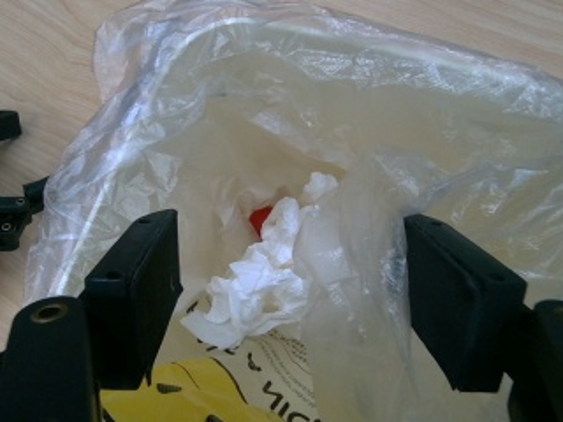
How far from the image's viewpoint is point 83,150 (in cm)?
12.7

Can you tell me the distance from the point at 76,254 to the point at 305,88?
0.094 metres

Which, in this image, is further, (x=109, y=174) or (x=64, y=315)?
(x=109, y=174)

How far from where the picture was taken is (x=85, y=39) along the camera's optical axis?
316mm

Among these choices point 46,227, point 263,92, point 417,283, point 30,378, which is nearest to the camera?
point 30,378

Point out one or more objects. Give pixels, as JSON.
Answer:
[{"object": "clear plastic bag", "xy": [372, 132]}, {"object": "yellow printed wrapper", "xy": [180, 400]}]

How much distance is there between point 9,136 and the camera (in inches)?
11.67

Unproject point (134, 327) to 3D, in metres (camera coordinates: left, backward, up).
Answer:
(0.027, -0.069, -0.022)

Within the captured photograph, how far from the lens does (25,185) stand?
0.250 m

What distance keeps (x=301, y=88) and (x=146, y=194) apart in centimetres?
6.4

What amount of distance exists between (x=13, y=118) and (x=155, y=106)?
23.6 cm

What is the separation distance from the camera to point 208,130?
0.490 ft

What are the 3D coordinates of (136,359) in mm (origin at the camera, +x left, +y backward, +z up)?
(28, -71, -29)

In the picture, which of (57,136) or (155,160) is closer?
(155,160)

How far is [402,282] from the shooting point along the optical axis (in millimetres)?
95

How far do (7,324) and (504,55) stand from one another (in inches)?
15.87

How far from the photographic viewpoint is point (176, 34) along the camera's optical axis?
0.133m

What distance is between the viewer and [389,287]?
0.314 feet
